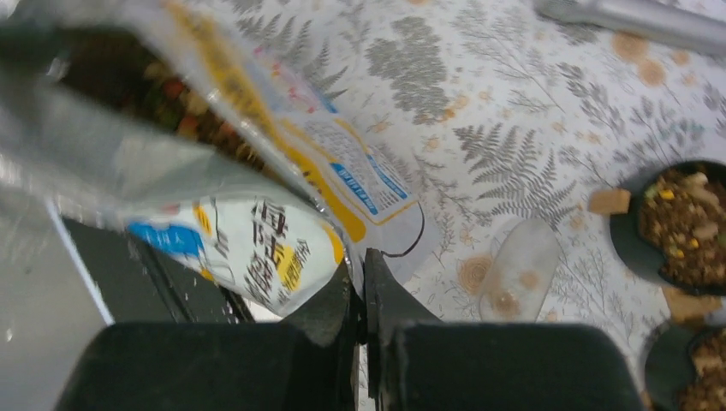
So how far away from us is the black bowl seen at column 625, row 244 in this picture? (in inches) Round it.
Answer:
14
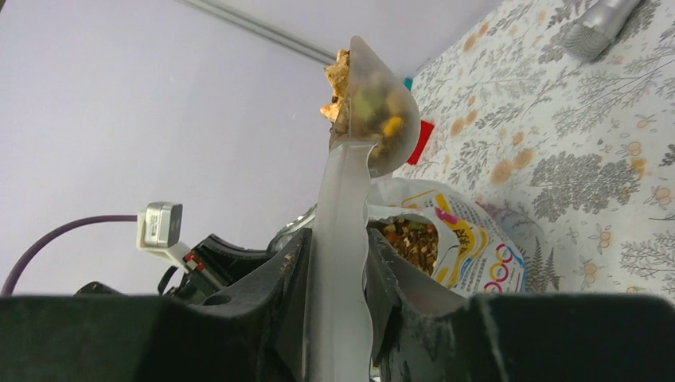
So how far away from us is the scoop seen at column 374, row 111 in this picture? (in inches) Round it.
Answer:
7
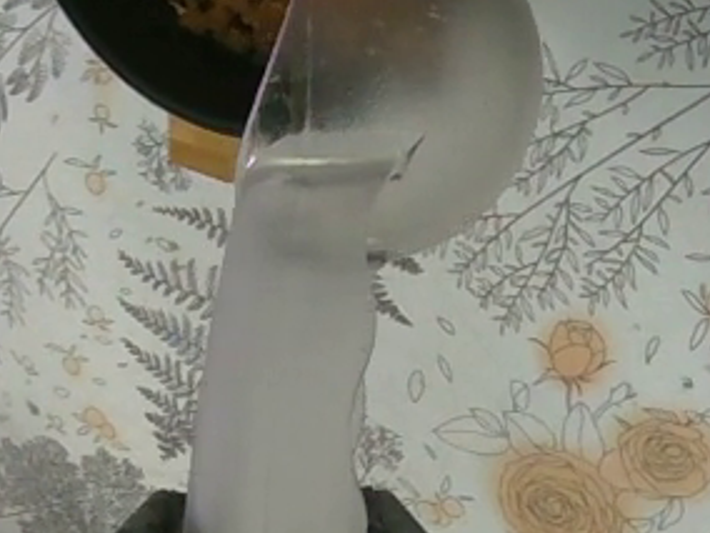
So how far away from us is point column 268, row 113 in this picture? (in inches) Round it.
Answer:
6
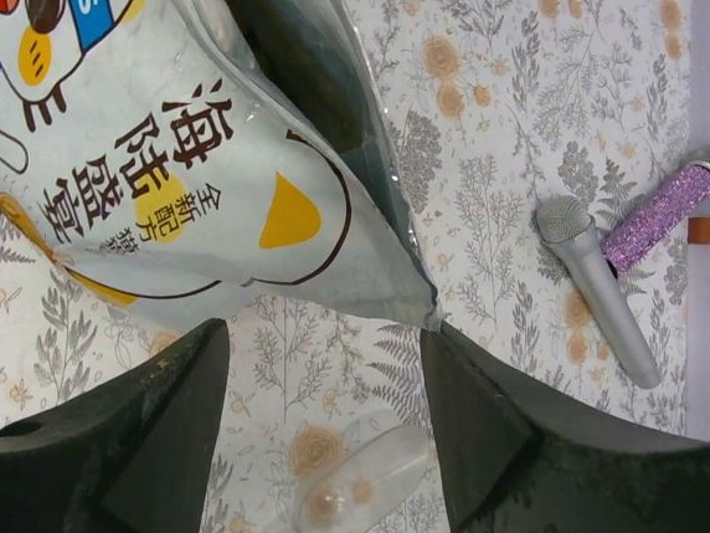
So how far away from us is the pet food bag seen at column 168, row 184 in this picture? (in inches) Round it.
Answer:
7
